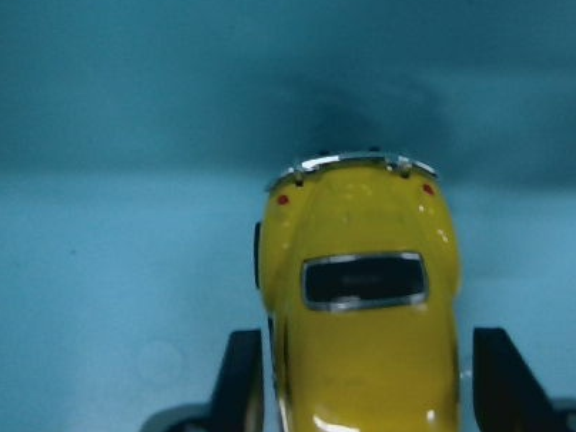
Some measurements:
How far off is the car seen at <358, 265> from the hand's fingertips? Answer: Around 4.5 centimeters to the car seen at <358, 265>.
